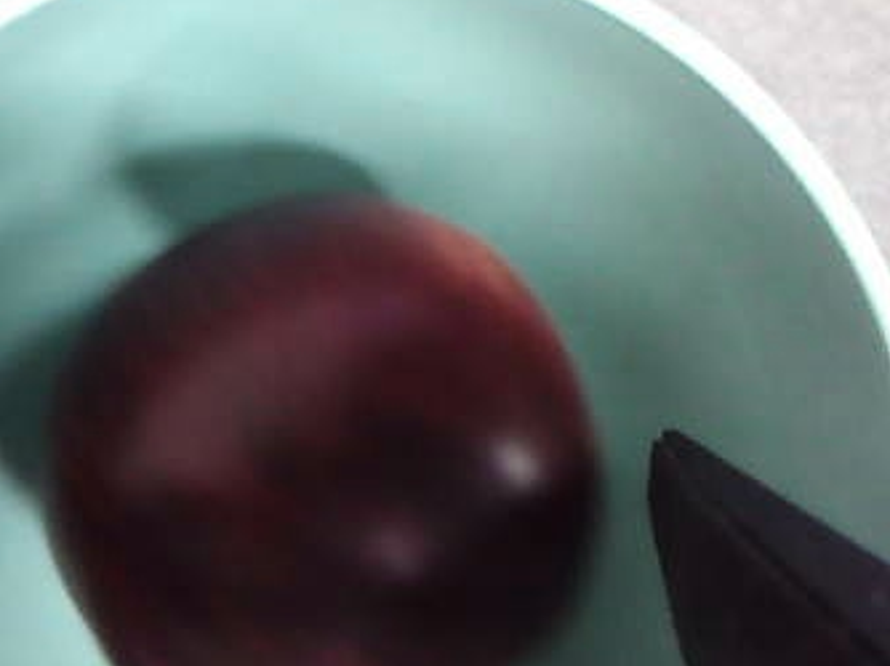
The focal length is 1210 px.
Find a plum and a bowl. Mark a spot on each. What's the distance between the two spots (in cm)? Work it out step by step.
Plum: pixel (323, 486), depth ~ 11.1 cm
Bowl: pixel (696, 235), depth ~ 14.0 cm
Difference across the image ~ 4.8 cm
Depth difference = 14.0 - 11.1 = 2.9 cm
Distance = sqrt(difference across the image**2 + depth difference**2) = sqrt(4.8**2 + 2.9**2) = 5.6 cm
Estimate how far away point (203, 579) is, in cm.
11.3
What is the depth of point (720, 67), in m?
0.12
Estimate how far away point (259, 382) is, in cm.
11.5
